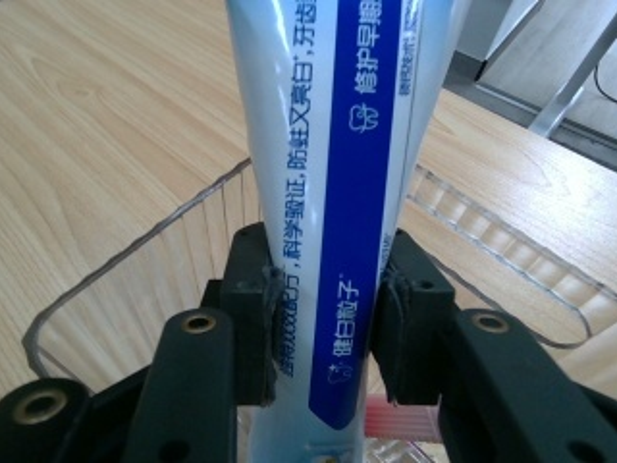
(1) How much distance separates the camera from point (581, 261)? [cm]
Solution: 24.5 centimetres
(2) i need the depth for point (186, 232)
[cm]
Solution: 22.0 centimetres
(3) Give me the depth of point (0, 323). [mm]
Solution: 181 millimetres
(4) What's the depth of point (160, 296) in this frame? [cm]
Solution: 19.8 centimetres
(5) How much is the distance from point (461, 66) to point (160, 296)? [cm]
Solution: 150.2 centimetres
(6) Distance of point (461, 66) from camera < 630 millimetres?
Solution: no
